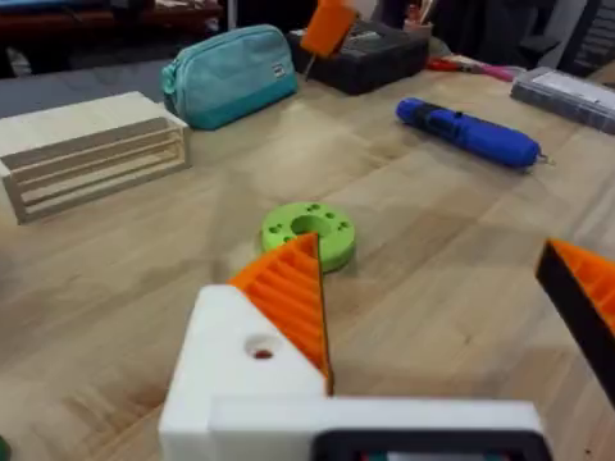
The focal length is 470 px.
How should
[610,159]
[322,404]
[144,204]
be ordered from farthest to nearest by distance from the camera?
1. [610,159]
2. [144,204]
3. [322,404]

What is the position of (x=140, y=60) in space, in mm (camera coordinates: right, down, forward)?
(-544, -553, 1548)

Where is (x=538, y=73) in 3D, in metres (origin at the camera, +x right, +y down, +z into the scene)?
(0.421, -0.286, 0.837)

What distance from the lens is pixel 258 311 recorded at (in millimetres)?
154

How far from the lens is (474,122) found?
62.2 centimetres

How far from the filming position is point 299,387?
12.3 cm

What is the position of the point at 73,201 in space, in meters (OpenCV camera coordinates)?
(-0.227, -0.028, 0.462)

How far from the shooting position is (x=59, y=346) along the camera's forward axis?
335mm

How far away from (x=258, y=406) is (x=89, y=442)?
225 mm

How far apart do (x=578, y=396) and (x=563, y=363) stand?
30mm

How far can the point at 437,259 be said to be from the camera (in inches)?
17.65

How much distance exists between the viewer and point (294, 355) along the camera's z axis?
133 millimetres

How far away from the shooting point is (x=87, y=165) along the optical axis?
479 mm

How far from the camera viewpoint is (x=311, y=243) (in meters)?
0.18

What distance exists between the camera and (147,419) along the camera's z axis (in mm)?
297

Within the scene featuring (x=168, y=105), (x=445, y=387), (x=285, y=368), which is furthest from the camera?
(x=168, y=105)

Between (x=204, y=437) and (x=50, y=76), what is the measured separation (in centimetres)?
154.4

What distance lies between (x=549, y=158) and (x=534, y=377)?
0.41m

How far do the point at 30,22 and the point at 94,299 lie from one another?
117.1 cm

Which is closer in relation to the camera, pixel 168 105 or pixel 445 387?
pixel 445 387

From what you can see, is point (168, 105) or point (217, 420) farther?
point (168, 105)

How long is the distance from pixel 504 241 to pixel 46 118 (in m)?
0.49

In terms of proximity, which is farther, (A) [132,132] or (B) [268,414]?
(A) [132,132]
